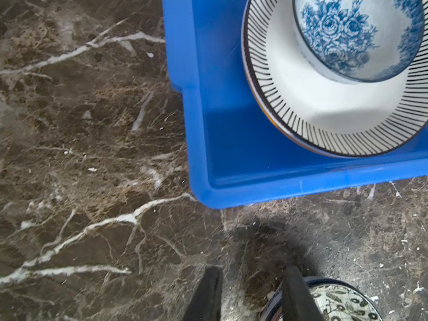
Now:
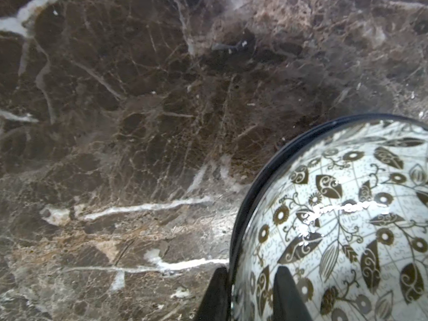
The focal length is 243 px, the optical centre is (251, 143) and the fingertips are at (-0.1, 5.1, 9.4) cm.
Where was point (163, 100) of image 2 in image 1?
[207, 257]
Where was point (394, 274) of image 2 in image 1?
out of view
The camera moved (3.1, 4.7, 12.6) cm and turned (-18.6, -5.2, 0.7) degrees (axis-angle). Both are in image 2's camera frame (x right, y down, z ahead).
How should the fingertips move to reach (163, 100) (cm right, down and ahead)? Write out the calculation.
Same point in image 1: (207, 257)
Lens distortion: small
Corrected for the turn = (207, 257) rotated by (18.6, 5.2, -0.7) degrees = (233, 170)
Disparity in x = 233 - 163 = 70 px
Pixels from centre = 233 - 251 = -18 px
Depth = (focal length · move right - pixels from centre · move ahead) / disparity = (243 · 3.1 - (-18) · 12.6) / 70 = (753.3 - (-226.8)) / 70 = 980.1 / 70 = 14.0 cm
Right of the camera = (x - centre x) · depth / focal length = (163 - 251) · 14.0 / 243 = -5.1 cm
Down from the camera = (y - centre y) · depth / focal length = (100 - 143) · 14.0 / 243 = -2.5 cm
Offset = (right, down, depth) - fingertips = (-5.1, -2.5, 14.0) - (-0.1, 5.1, 9.4) = (-5.0, -7.6, 4.6) cm
Would the fingertips close on that exact spot? no
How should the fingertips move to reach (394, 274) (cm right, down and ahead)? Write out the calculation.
Same point in image 1: out of view, so can't triangulate
Estimated depth ≈ 13.1 cm
Right of the camera ≈ 7.8 cm
Down from the camera ≈ 6.6 cm
Offset = (right, down, depth) - fingertips = (7.8, 6.6, 13.1) - (-0.1, 5.1, 9.4) = (7.9, 1.5, 3.7) cm
Would the fingertips close on that exact spot? no
